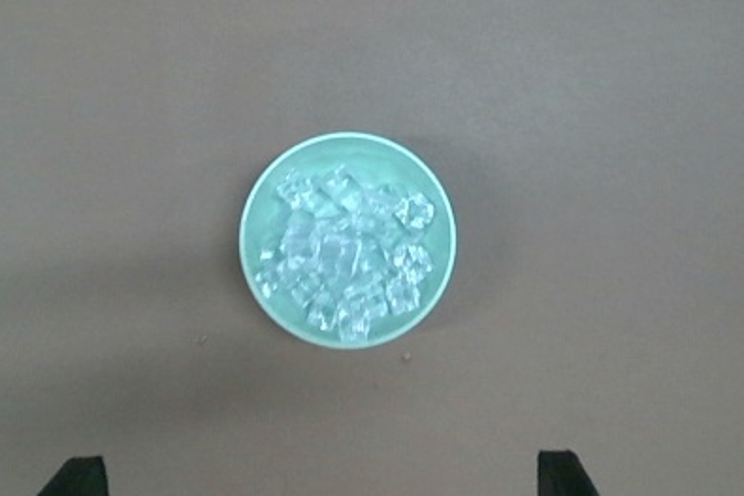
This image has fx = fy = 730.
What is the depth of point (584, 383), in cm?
51.3
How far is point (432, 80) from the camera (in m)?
0.501
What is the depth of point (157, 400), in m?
0.508
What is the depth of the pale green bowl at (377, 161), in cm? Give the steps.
Actual size ≈ 13.4 cm
Opposite edges: (240, 240), (454, 240)
Size in pixels = 454 − 240 = 214 px
Distance from the camera = focal length × actual size ÷ size in pixels = 730 × 13.4 ÷ 214 = 45.7 cm
